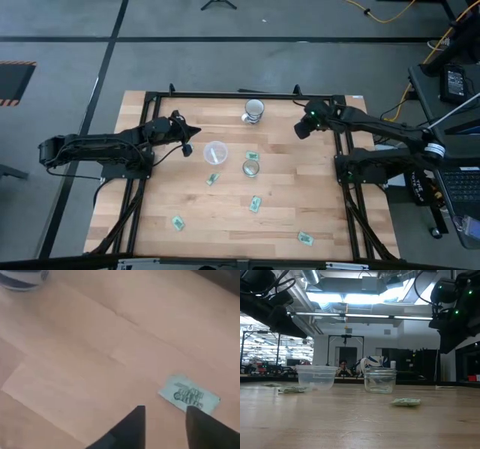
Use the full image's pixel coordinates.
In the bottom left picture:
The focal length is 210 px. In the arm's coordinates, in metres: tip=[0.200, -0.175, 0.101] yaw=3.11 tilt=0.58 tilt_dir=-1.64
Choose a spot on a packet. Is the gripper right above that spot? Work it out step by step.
Packet: at (188, 397)
Where the gripper would land: (152, 421)
Error right in the image ~ 0.040 m
Error up in the image ~ 0.026 m
Image right, in the arm's axes = (cos(yaw), sin(yaw)) = (cos(3.11), sin(3.11)) = (-1.000, 0.032)
Image up, in the arm's axes = (-sin(yaw), cos(yaw)) = (-0.032, -1.000)
Move = error right * image right + error up * image up = 0.040 * (-1.000, 0.032) + 0.026 * (-0.032, -1.000) = (-0.041, -0.025) m
New position = tip + move = (0.200, -0.175) + (-0.041, -0.025) = (0.159, -0.200) m
Length of the move = sqrt((-0.041)**2 + (-0.025)**2) = 0.048 m
Lined up (within 0.02 m)? 0.048 >= 0.02, so no
